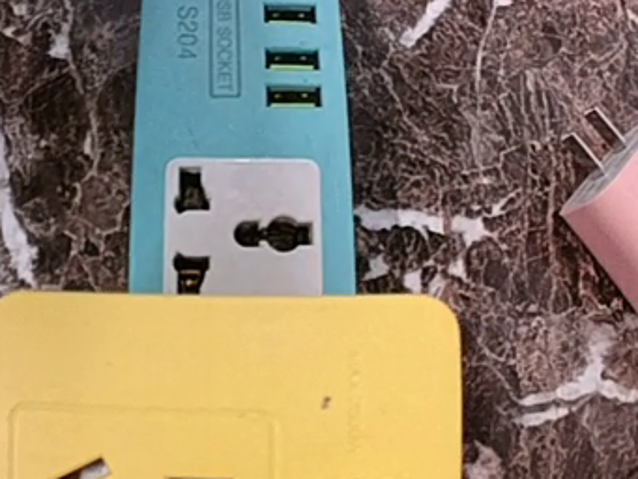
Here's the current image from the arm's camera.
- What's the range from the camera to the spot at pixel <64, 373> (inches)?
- I'd estimate 2.7 in.
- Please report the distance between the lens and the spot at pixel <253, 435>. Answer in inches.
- 2.8 in from the camera.
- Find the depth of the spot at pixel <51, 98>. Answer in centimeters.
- It's about 16.5 cm away.
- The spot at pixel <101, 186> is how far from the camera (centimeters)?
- I'd estimate 16.3 cm.
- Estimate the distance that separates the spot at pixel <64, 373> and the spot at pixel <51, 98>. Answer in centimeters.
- approx 11.9 cm
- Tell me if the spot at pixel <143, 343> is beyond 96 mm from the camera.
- nope
